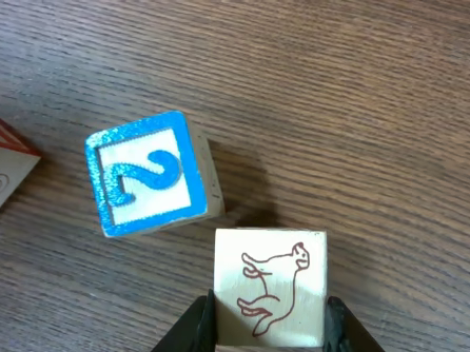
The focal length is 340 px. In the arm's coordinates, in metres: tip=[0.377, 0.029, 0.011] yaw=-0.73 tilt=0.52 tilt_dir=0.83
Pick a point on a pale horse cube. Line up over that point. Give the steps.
Pale horse cube: at (270, 288)
Where the gripper would land: (269, 314)
Gap right in the image: about 0.000 m
Gap up in the image: about 0.008 m
Image right, in the arm's axes = (cos(yaw), sin(yaw)) = (cos(-0.73), sin(-0.73)) = (0.745, -0.667)
Image up, in the arm's axes = (-sin(yaw), cos(yaw)) = (0.667, 0.745)
Move = gap right * image right + gap up * image up = 0.000 * (0.745, -0.667) + 0.008 * (0.667, 0.745) = (0.005, 0.006) m
Goal = tip + move = (0.377, 0.029) + (0.005, 0.006) = (0.382, 0.035) m
Distance to move = sqrt(0.005^2 + 0.006^2) = 0.008 m
Already lined up (within 0.02 m)? 0.008 < 0.02, so yes
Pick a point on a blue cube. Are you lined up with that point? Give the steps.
Blue cube: at (144, 174)
Where the gripper would land: (269, 314)
Gap right in the image: about -0.033 m
Gap up in the image: about 0.038 m
Image right, in the arm's axes = (cos(yaw), sin(yaw)) = (cos(-0.73), sin(-0.73)) = (0.745, -0.667)
Image up, in the arm's axes = (-sin(yaw), cos(yaw)) = (0.667, 0.745)
Move = gap right * image right + gap up * image up = -0.033 * (0.745, -0.667) + 0.038 * (0.667, 0.745) = (0.001, 0.050) m
Goal = tip + move = (0.377, 0.029) + (0.001, 0.050) = (0.378, 0.079) m
Distance to move = sqrt(0.001^2 + 0.050^2) = 0.050 m
Lined up (within 0.02 m)? 0.050 >= 0.02, so no
